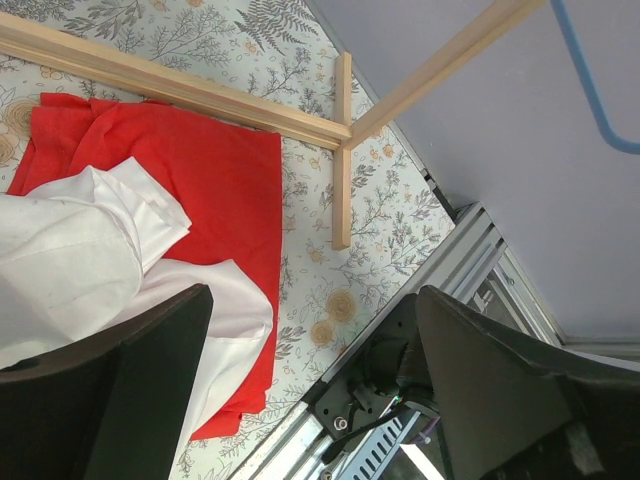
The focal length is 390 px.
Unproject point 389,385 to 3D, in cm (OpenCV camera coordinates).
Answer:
(7.1, 14.8, 40.9)

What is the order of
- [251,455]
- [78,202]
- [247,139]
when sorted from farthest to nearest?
1. [247,139]
2. [251,455]
3. [78,202]

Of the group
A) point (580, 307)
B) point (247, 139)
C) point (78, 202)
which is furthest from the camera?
point (580, 307)

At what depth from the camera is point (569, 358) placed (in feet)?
0.266

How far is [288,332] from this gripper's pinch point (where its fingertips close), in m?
0.283

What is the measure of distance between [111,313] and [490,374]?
0.269 meters

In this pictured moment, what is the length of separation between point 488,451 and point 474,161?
1.845 ft

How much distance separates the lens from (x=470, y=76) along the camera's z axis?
518mm

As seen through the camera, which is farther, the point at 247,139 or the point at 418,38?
the point at 418,38

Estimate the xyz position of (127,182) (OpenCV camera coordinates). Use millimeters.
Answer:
(-169, -55, 336)

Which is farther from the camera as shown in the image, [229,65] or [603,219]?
[603,219]

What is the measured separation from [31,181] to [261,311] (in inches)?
8.86

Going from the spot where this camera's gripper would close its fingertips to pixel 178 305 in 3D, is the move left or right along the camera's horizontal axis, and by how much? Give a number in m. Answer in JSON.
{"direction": "left", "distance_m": 0.040}

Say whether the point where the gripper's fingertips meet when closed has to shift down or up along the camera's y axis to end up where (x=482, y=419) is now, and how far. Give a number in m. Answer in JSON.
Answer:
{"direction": "down", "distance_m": 0.023}

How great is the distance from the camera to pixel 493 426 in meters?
0.086

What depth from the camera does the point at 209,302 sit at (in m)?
0.151

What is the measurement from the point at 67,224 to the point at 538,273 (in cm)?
64.2

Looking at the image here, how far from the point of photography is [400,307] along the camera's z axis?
1.617 feet

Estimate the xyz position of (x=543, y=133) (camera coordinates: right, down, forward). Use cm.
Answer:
(28.7, -14.5, 50.0)

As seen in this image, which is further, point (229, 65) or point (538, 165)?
point (538, 165)

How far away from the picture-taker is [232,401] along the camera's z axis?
1.144ft

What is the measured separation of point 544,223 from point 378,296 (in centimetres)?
28.8

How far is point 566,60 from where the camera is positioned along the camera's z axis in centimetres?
43.8

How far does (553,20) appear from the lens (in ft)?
1.394

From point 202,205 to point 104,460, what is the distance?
0.328 m

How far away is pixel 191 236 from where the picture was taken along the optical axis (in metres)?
0.376

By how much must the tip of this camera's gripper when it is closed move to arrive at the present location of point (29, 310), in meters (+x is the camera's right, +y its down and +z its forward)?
(-0.132, 0.012, 0.029)
